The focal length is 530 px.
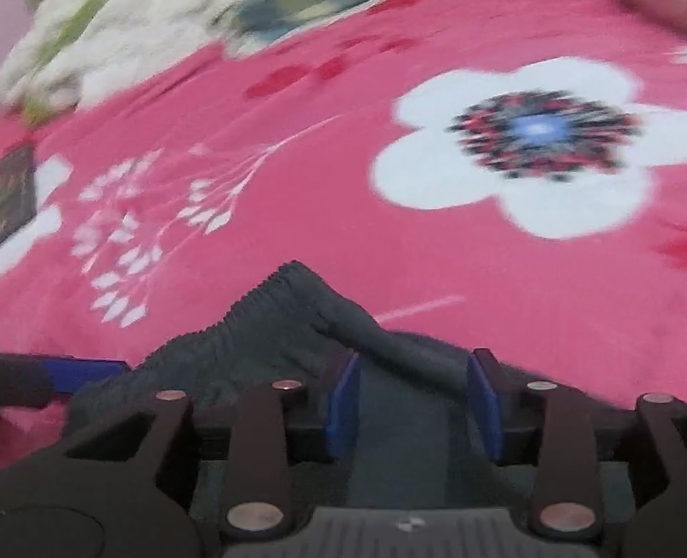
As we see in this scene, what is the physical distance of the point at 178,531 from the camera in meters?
0.056

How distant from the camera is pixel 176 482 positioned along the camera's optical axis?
0.072 m

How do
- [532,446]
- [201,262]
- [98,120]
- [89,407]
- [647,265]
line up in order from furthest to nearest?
[98,120], [201,262], [647,265], [89,407], [532,446]

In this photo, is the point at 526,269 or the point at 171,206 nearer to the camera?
the point at 526,269

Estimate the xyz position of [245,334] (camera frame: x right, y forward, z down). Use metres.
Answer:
(-0.045, 0.240, 0.026)

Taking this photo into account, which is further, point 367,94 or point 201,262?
point 367,94

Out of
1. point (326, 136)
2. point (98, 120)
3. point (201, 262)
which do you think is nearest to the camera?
point (201, 262)

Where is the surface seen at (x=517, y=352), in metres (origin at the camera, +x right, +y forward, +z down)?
(0.086, 0.251, 0.038)

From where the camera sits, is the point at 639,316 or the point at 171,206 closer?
the point at 639,316

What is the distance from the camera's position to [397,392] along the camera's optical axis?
19.8cm

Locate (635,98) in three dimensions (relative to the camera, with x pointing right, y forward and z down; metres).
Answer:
(0.246, 0.376, -0.152)

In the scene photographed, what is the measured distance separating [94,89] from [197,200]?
274 mm

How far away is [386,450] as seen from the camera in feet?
0.574

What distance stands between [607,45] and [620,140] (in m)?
0.179

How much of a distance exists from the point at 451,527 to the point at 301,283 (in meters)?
0.193

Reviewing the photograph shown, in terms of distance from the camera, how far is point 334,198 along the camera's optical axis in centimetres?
36.6

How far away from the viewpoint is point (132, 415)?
0.083 meters

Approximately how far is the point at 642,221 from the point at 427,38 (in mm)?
344

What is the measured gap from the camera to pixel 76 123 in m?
0.516

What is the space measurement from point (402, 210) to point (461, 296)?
8.5 centimetres

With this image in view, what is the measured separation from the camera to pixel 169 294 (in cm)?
32.9

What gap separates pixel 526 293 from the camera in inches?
10.84

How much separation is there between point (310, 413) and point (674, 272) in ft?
0.842
